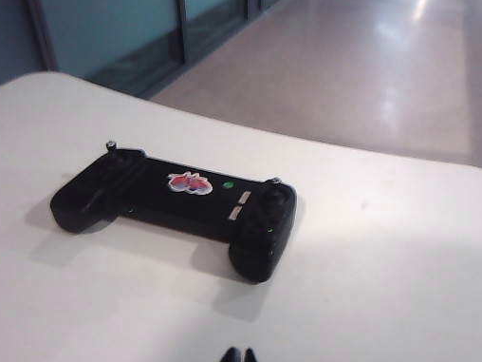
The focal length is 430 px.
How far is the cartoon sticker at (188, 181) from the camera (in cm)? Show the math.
Actual span ≈ 4.3 cm
Edges: (169, 179), (210, 185)
Span in pixels = √((210 - 169)² + (185 - 179)²) = 41 px
Depth = focal length × actual span / span in pixels = 430 × 4.3 / 41 = 45.1 cm
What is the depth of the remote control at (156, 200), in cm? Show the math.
Actual span ≈ 21.4 cm
Edges: (74, 178), (288, 236)
Span in pixels = √((288 - 74)² + (236 - 178)²) = 222 px
Depth = focal length × actual span / span in pixels = 430 × 21.4 / 222 = 41.5 cm
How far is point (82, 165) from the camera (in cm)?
50.4
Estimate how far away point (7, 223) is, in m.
0.423
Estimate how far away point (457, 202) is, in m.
0.483
